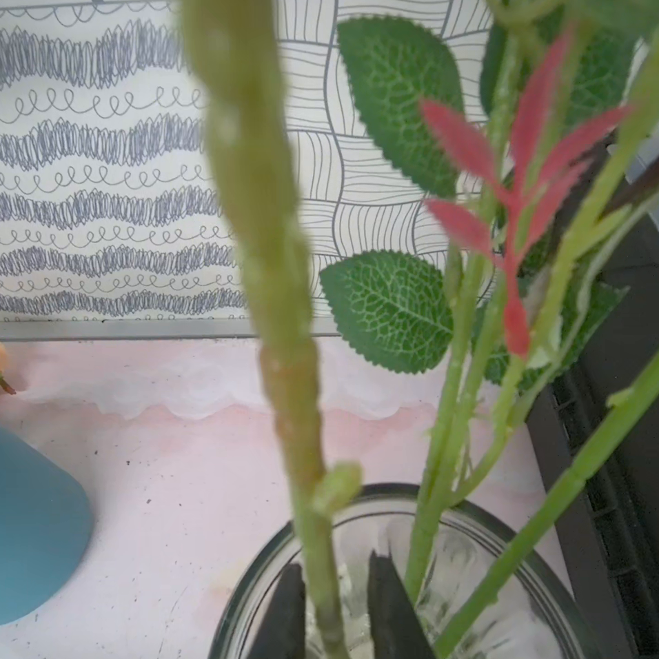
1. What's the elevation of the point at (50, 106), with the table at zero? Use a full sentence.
The point at (50, 106) is 20.1 cm above the table.
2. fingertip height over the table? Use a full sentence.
To bring its tips level with the table, the hand must descend 24.7 cm.
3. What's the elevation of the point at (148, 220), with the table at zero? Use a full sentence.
Measured up from the table, the point at (148, 220) is at 10.7 cm.
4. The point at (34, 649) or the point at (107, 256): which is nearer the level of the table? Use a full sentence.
Of the point at (34, 649) and the point at (107, 256), the point at (34, 649) is lower.
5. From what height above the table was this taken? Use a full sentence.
The camera is 35.3 cm above the table.
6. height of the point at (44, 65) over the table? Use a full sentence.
Measured up from the table, the point at (44, 65) is at 22.7 cm.
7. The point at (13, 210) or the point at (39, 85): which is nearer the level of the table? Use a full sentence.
The one that's lower is the point at (13, 210).
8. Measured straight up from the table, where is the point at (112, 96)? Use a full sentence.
The point at (112, 96) is 20.7 cm above the table.
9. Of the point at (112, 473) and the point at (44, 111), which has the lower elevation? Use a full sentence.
Of the point at (112, 473) and the point at (44, 111), the point at (112, 473) is lower.
